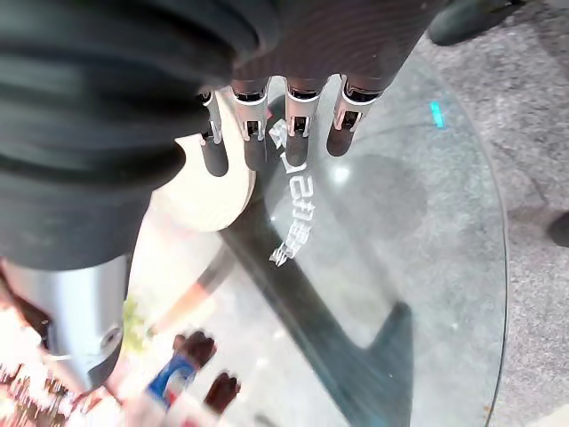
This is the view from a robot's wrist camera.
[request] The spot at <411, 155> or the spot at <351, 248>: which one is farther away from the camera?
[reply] The spot at <351, 248>
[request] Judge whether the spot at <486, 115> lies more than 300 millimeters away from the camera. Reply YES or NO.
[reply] YES
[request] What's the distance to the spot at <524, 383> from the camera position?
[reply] 715 millimeters
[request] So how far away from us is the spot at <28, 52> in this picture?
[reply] 34 millimeters
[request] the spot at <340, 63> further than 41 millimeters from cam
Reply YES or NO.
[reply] YES
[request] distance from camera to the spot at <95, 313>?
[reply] 62 millimeters
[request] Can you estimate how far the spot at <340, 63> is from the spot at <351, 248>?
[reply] 277 millimeters
